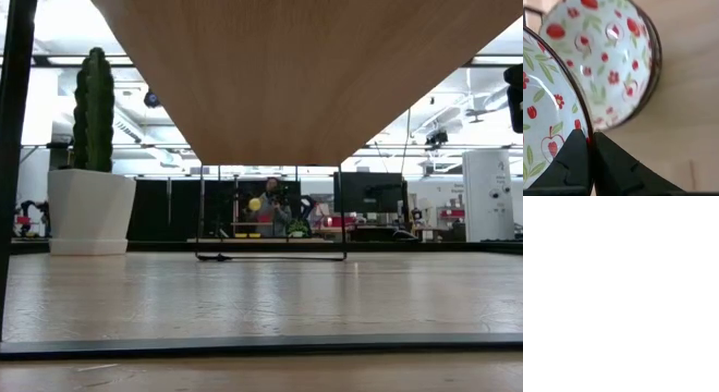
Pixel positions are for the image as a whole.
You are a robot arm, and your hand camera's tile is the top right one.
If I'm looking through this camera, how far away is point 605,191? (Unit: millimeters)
Roughly 76 mm from the viewpoint.
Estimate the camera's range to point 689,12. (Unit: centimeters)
Point 689,12 sits about 26.5 cm away.
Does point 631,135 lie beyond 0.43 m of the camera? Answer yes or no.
no
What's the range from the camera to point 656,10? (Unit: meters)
I'd estimate 0.278 m.
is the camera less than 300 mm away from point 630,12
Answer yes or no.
yes
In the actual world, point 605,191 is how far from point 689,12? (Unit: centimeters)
It comes to 23.4 cm.
